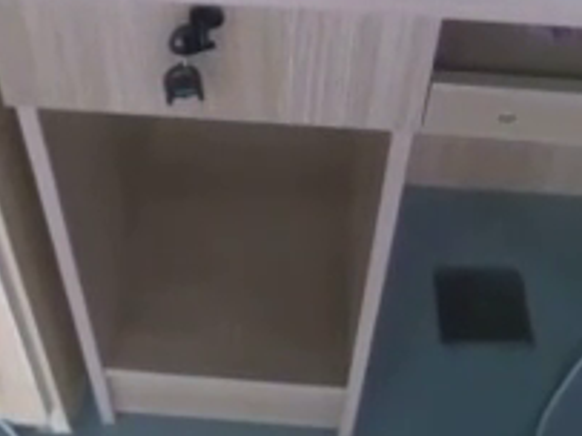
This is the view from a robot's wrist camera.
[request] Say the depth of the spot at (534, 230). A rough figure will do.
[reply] 121 cm
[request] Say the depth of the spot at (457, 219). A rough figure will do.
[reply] 121 cm
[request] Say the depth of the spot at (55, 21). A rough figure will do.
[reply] 56 cm
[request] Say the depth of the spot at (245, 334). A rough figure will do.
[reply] 99 cm
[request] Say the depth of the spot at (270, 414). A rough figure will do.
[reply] 103 cm
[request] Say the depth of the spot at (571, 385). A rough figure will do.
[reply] 111 cm
